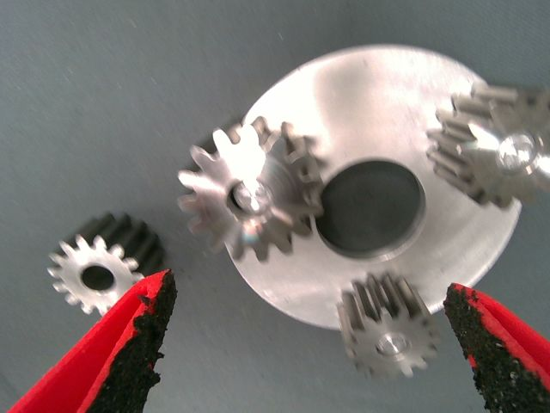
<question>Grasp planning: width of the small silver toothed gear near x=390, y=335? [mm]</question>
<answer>40</answer>
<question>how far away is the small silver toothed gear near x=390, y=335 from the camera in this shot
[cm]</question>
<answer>14.9</answer>
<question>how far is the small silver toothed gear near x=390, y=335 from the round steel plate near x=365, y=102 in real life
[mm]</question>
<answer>102</answer>
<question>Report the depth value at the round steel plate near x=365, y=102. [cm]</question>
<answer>13.6</answer>
